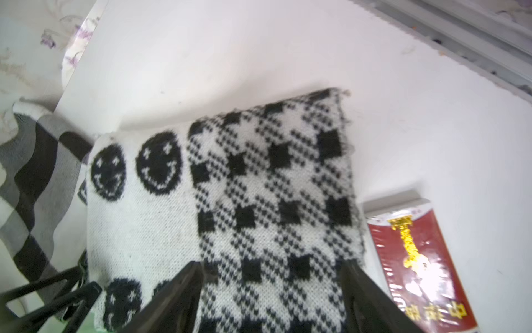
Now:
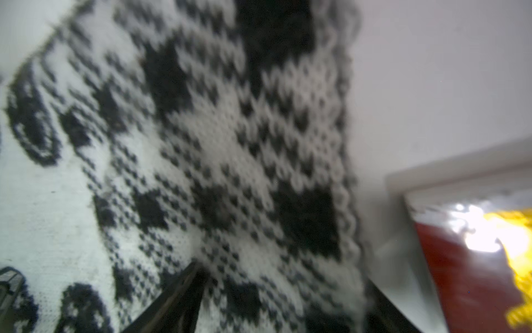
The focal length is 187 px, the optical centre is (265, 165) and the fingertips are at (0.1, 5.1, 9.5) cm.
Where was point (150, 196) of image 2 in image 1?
[249, 208]
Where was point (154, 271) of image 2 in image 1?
[238, 258]
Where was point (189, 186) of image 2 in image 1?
[277, 201]
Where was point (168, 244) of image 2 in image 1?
[251, 238]
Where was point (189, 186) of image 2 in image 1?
[277, 202]
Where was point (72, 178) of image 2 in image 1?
[181, 202]
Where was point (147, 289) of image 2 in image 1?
[231, 272]
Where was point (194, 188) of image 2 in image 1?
[280, 202]
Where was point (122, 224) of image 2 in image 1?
[220, 229]
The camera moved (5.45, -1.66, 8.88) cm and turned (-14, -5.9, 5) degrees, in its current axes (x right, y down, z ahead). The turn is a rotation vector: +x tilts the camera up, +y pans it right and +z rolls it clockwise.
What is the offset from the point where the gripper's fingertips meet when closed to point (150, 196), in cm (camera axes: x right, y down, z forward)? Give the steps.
Match in image 1: (249, 208)
Lens distortion: small
Corrected for the turn = (249, 208) rotated by (14, 5.9, -5) degrees = (270, 162)
Shift in x = 270 − 150 = 120 px
Pixels from centre = 270 − 265 = 5 px
Depth = (focal length × move right − pixels from centre × move ahead) ÷ shift = (187 × 5.45 − 5 × 8.88) ÷ 120 = (1019.15 − 44.4) ÷ 120 = 974.75 ÷ 120 = 8.1 cm
Right of the camera = (x − centre x) × depth ÷ focal length = (150 − 265) × 8.1 ÷ 187 = -5.0 cm
Down from the camera = (y − centre y) × depth ÷ focal length = (196 − 165) × 8.1 ÷ 187 = 1.3 cm
From the fingertips = (right, down, depth) − fingertips = (-5.0, 1.3, 8.1) − (0.1, 5.1, 9.5) = (-5.1, -3.8, -1.4) cm
Between the fingers? no
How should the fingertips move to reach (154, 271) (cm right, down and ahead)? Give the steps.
Match in image 1: (238, 258)
Lens distortion: small
Corrected for the turn = (238, 258) rotated by (14, 5.9, -5) degrees = (264, 207)
Shift in x = 264 − 154 = 110 px
Pixels from centre = 264 − 265 = -1 px
Depth = (focal length × move right − pixels from centre × move ahead) ÷ shift = (187 × 5.45 − (-1) × 8.88) ÷ 110 = (1019.15 − (-8.88)) ÷ 110 = 1028.03 ÷ 110 = 9.3 cm
Right of the camera ≈ -5.6 cm
Down from the camera ≈ 4.9 cm
From the fingertips = (right, down, depth) − fingertips = (-5.6, 4.9, 9.3) − (0.1, 5.1, 9.5) = (-5.7, -0.2, -0.2) cm
Between the fingers? no
